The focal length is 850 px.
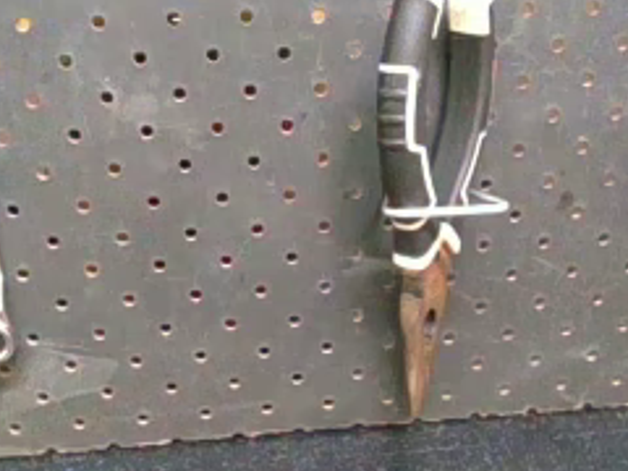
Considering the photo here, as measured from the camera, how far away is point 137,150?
0.319 meters

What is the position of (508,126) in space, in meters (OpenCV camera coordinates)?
(0.076, -0.041, 0.335)

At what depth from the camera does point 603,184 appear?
1.137 feet

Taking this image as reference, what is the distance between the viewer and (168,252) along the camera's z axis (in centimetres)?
33.1

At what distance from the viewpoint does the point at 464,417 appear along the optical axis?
1.208 feet

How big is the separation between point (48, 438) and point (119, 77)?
150 mm

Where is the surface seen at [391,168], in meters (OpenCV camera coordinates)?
(0.027, -0.023, 0.300)

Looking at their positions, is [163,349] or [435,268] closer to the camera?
[435,268]

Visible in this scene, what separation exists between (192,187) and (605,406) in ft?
0.681

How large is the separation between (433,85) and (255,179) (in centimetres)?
7.5

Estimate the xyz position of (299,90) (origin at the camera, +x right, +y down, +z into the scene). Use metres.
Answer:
(-0.005, -0.053, 0.320)

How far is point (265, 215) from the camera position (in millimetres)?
331

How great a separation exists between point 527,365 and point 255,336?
0.393 feet

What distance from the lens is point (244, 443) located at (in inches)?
13.95

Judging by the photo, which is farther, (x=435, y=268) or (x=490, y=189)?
(x=490, y=189)

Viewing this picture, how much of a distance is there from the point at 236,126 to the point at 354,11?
5.9cm

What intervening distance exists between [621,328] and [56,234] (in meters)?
0.239

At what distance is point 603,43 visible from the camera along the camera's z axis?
331 millimetres

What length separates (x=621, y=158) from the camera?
344 mm

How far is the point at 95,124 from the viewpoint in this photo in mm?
314
